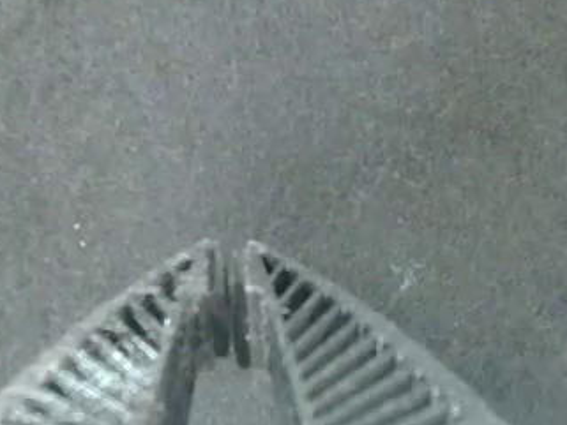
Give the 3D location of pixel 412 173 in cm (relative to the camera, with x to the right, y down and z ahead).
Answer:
(2.4, -0.7, 14.9)

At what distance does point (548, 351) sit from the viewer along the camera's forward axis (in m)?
0.153

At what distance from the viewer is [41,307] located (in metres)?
0.140

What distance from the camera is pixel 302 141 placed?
14.5 cm

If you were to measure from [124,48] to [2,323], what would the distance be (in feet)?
0.170

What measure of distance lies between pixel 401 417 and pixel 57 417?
3.9cm

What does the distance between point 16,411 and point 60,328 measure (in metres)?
0.047

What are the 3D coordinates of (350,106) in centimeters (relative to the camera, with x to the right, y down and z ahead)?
(1.2, -2.0, 14.7)

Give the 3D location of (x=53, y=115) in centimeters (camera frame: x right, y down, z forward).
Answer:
(-4.0, -1.7, 13.9)

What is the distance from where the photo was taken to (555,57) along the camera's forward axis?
0.499 feet

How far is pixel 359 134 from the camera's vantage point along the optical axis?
0.482 feet

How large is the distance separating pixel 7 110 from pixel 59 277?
0.099ft

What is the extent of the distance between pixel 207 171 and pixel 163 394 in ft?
0.178

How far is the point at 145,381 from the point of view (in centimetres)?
9.8

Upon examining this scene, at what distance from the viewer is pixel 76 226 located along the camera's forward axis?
14.0 centimetres

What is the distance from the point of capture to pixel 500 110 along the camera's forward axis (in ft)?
0.495

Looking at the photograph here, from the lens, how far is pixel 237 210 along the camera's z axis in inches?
5.67
